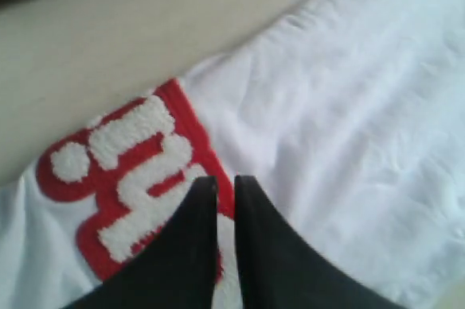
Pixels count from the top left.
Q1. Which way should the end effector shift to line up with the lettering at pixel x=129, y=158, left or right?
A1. Left

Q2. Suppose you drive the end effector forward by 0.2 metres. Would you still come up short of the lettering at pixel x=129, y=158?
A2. No

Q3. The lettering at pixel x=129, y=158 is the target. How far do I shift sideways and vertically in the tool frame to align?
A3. Left: 0.057 metres; down: 0.043 metres

